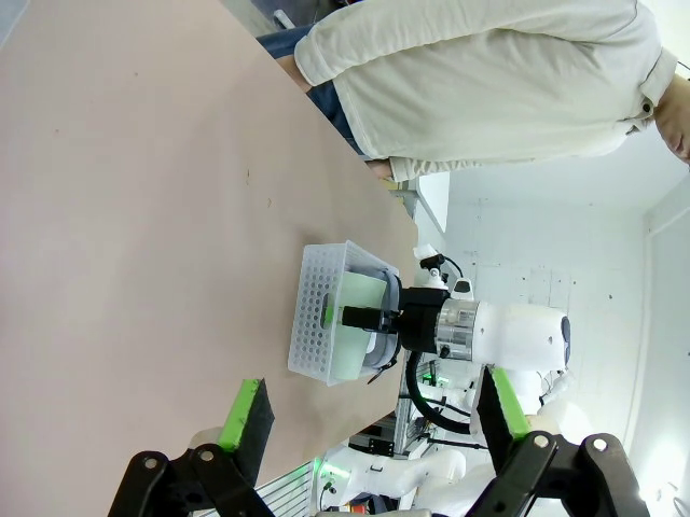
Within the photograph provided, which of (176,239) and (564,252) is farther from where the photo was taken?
(564,252)

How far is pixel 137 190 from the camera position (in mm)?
307

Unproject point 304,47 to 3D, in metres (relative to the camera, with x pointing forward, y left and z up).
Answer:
(0.554, 0.079, 0.376)

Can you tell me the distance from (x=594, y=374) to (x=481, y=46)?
11.016 ft

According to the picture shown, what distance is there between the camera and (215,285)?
1.371 ft

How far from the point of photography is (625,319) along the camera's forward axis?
294.2cm

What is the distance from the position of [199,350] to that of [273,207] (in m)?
0.214

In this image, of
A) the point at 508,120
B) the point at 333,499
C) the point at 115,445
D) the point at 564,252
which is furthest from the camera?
the point at 564,252

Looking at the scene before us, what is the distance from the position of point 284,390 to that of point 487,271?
11.243 feet

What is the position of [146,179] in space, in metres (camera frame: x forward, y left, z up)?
(0.314, 0.189, 0.091)

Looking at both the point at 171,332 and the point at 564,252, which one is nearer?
the point at 171,332

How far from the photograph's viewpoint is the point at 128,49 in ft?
0.870

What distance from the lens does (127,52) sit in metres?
0.265

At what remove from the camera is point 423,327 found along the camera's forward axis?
49.2cm

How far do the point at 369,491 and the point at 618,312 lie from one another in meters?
3.083

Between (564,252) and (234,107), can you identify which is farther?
(564,252)

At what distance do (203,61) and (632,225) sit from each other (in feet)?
12.963

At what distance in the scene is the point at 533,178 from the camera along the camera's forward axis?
330.5cm

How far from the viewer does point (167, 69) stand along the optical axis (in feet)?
1.026

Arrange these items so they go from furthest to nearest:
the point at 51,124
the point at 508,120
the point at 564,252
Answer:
the point at 564,252 > the point at 508,120 > the point at 51,124

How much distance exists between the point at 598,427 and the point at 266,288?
3527 millimetres

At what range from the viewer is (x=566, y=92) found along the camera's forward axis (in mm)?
539

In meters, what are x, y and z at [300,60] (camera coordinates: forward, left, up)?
(0.568, 0.087, 0.359)
